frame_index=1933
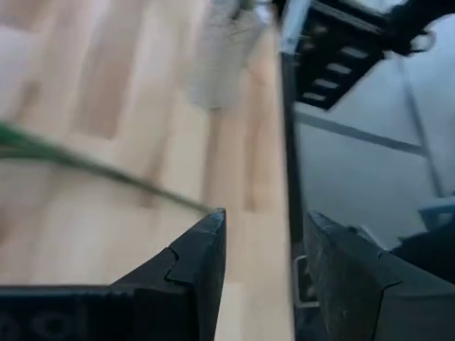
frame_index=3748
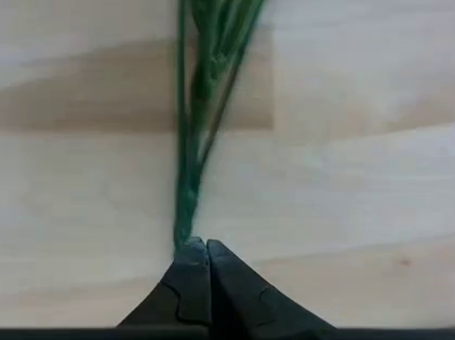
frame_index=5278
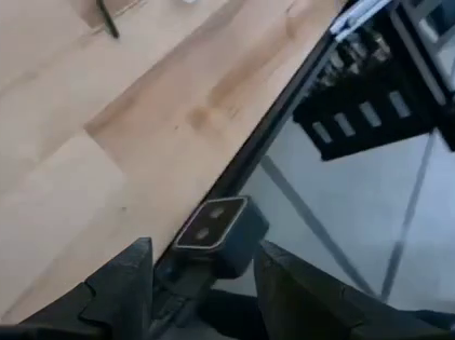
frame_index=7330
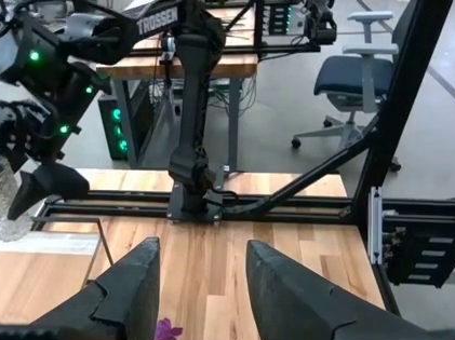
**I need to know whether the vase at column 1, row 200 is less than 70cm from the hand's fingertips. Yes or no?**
yes

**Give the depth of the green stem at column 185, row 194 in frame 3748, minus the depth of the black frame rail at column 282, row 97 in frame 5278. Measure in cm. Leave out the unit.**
-21.3

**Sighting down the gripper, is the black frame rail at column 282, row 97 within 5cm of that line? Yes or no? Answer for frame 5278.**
no

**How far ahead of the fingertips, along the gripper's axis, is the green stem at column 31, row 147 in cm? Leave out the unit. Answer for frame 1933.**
15.1

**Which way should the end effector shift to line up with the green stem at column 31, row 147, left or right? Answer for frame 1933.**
left

